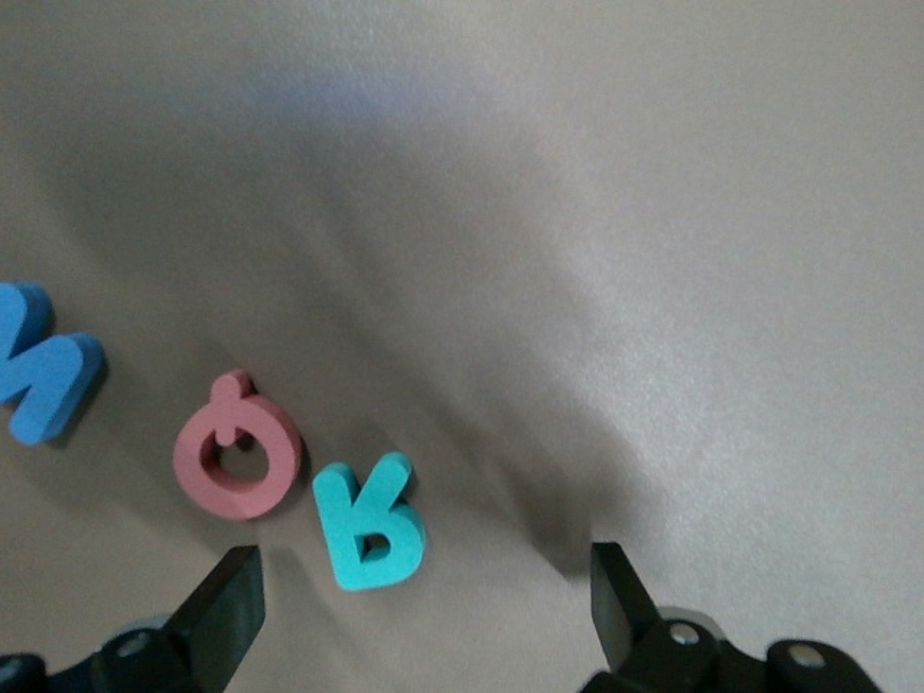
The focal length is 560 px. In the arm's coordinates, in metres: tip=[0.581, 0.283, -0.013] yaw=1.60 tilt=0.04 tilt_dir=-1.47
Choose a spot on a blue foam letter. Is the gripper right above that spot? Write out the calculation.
Blue foam letter: pixel (354, 513)
Where the gripper would land: (428, 552)
Gap right in the image ≈ -0.017 m
Gap up in the image ≈ 0.019 m
Image right, in the arm's axes = (cos(yaw), sin(yaw)) = (cos(1.60), sin(1.60)) = (-0.029, 1.000)
Image up, in the arm's axes = (-sin(yaw), cos(yaw)) = (-1.000, -0.029)
Move = gap right × image right + gap up × image up = -0.017 × (-0.029, 1.000) + 0.019 × (-1.000, -0.029) = (-0.019, -0.018) m
Goal = tip + move = (0.581, 0.283) + (-0.019, -0.018) = (0.562, 0.265) m
Distance to move = √((-0.019)² + (-0.018)²) = 0.026 m
Lined up (within 0.02 m)? 0.026 ≥ 0.02, so no
